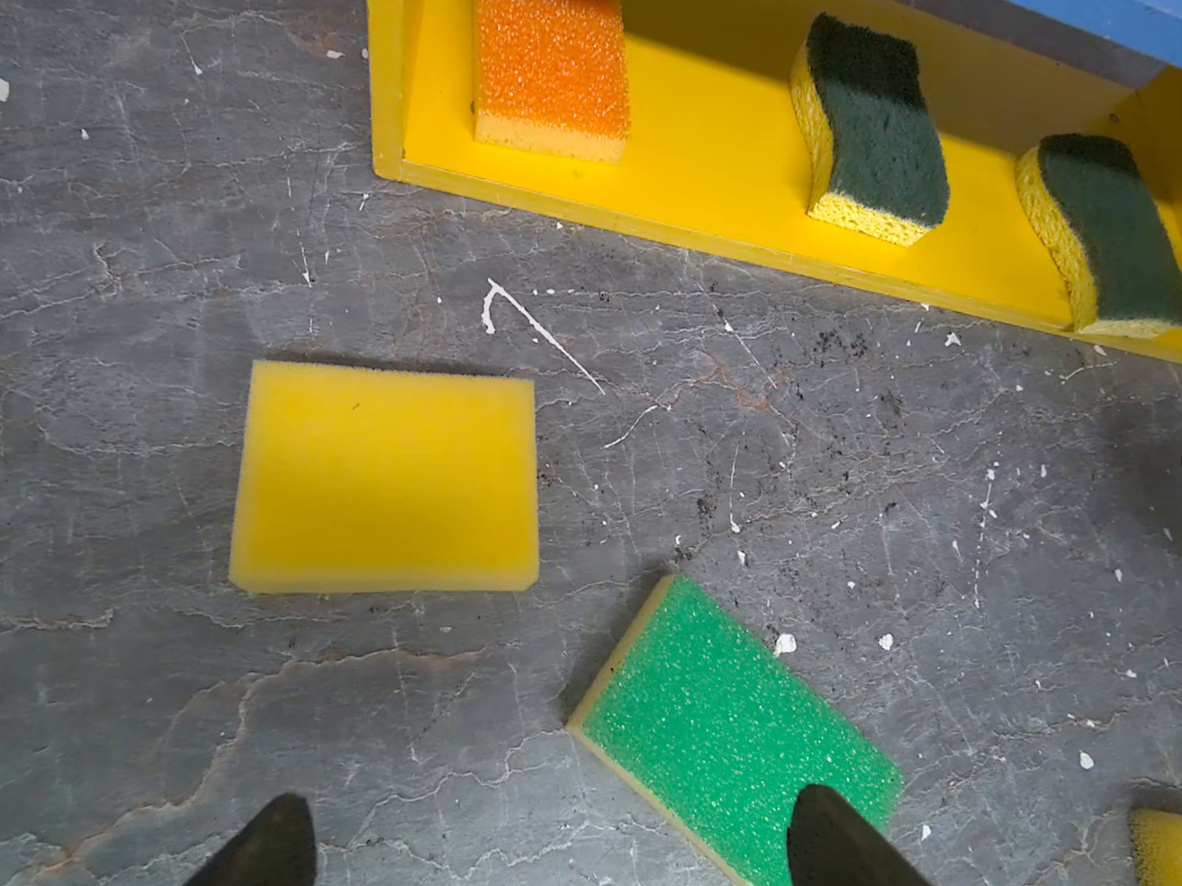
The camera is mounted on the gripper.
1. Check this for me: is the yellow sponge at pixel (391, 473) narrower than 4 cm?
Nope.
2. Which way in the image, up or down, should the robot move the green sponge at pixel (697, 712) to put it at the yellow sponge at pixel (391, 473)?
Up.
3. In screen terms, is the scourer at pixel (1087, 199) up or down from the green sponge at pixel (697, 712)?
Up.
